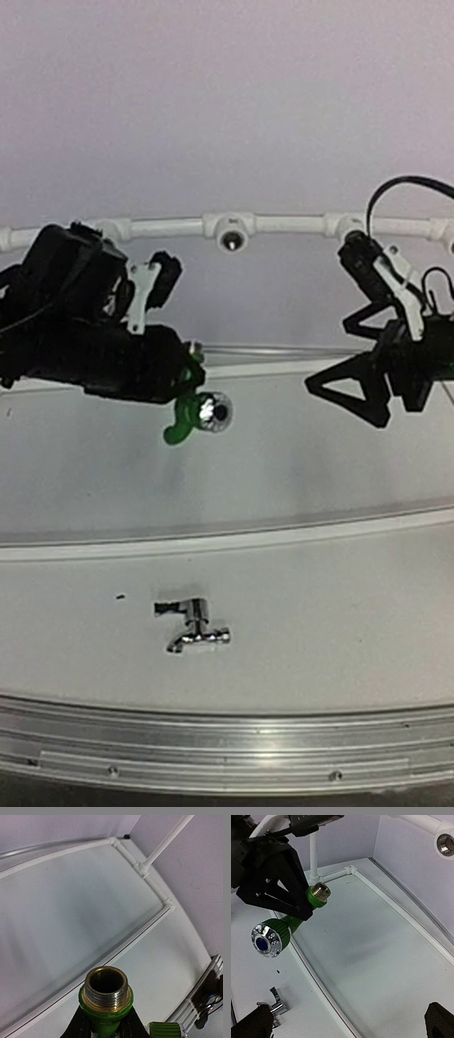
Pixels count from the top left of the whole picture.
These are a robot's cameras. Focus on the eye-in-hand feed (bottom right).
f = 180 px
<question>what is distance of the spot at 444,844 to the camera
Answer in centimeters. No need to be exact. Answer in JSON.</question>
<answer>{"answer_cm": 17}</answer>
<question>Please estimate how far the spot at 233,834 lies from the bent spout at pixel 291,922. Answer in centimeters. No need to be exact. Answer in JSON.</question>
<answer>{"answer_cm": 13}</answer>
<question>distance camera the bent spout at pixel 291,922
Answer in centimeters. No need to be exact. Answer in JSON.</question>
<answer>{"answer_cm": 22}</answer>
